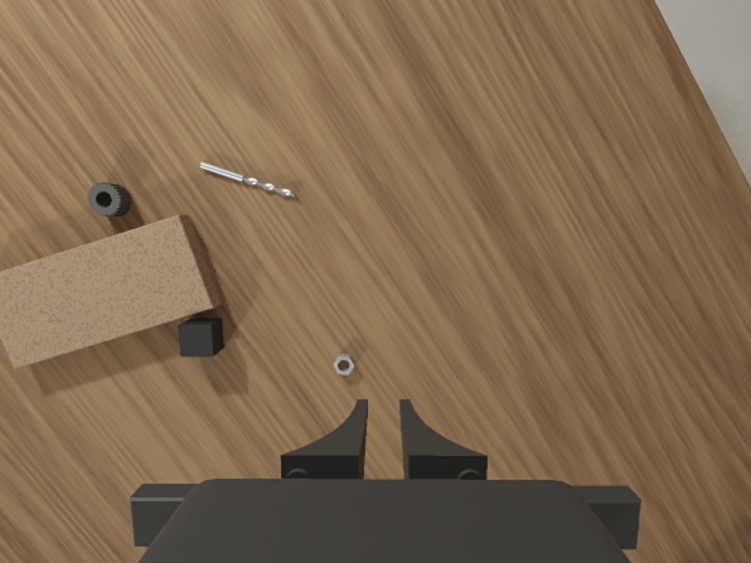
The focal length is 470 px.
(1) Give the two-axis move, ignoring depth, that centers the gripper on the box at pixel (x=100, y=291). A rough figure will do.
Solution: left: 23 cm; up: 1 cm
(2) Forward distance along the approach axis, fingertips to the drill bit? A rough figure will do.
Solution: 25 cm
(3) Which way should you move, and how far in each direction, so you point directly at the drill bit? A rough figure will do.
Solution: left: 12 cm; up: 10 cm
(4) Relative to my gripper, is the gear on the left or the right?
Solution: left
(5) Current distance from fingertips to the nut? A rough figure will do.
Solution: 26 cm
